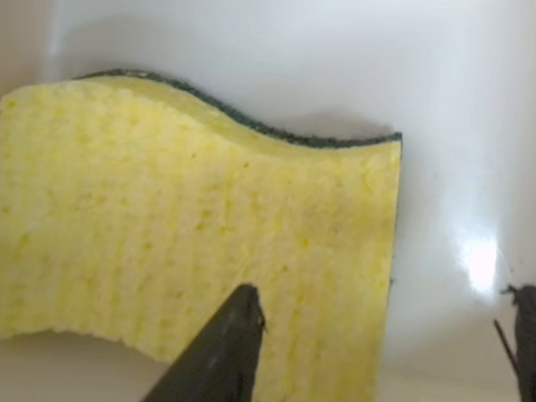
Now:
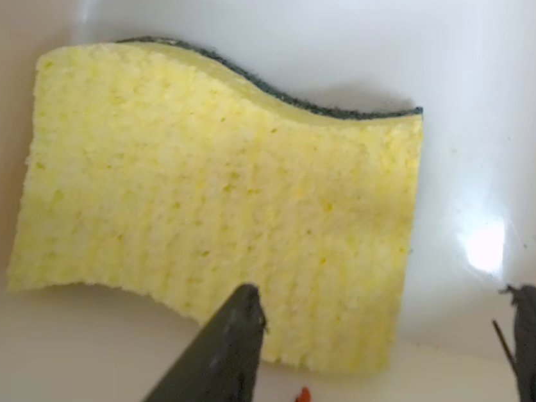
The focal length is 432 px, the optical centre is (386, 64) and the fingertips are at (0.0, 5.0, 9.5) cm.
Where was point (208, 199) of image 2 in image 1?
[180, 238]
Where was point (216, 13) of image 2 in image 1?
[187, 41]
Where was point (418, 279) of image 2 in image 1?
[402, 310]
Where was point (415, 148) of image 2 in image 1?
[392, 178]
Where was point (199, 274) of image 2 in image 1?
[173, 317]
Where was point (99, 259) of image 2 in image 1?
[69, 304]
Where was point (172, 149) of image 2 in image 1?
[141, 187]
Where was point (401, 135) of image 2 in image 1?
[377, 165]
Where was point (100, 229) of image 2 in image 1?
[69, 274]
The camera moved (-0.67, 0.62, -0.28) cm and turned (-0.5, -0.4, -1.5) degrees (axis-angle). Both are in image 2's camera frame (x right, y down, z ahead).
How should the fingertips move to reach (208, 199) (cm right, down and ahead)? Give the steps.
In image 1: (180, 238)
Lens distortion: small
Corrected for the turn = (180, 238) rotated by (0.5, 0.4, 1.5) degrees = (180, 228)
Disparity in y = 228 - 199 = 29 px
Pixels from centre = 228 - 64 = 164 px
Depth = (focal length × move down - pixels from centre × move ahead) / disparity = (432 × 0.62 - 164 × (-0.28)) / 29 = (267.84 - (-45.92)) / 29 = 313.76 / 29 = 10.8 cm
Right of the camera ≈ -4.4 cm
Down from the camera ≈ 3.2 cm
Offset = (right, down, depth) - fingertips = (-4.4, 3.2, 10.8) - (0.0, 5.0, 9.5) = (-4.4, -1.8, 1.3) cm
Between the fingers? no
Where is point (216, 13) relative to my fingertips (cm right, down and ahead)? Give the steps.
In image 1: (187, 41)
Lens distortion: small
Corrected for the turn = (187, 41) rotated by (0.5, 0.4, 1.5) degrees = (191, 32)
Disparity in x = 191 - 216 = -25 px
Pixels from centre = 191 - 386 = -195 px
Depth = (focal length × move right - pixels from centre × move ahead) / disparity = (432 × (-0.67) - (-195) × (-0.28)) / (-25) = (-289.44 - 54.6) / (-25) = -344.04 / (-25) = 13.8 cm
Right of the camera = (x - centre x) × depth / focal length = (216 - 386) × 13.8 / 432 = -5.4 cm
Down from the camera = (y - centre y) × depth / focal length = (13 - 64) × 13.8 / 432 = -1.6 cm
Offset = (right, down, depth) - fingertips = (-5.4, -1.6, 13.8) - (0.0, 5.0, 9.5) = (-5.4, -6.6, 4.3) cm
Between the fingers? no
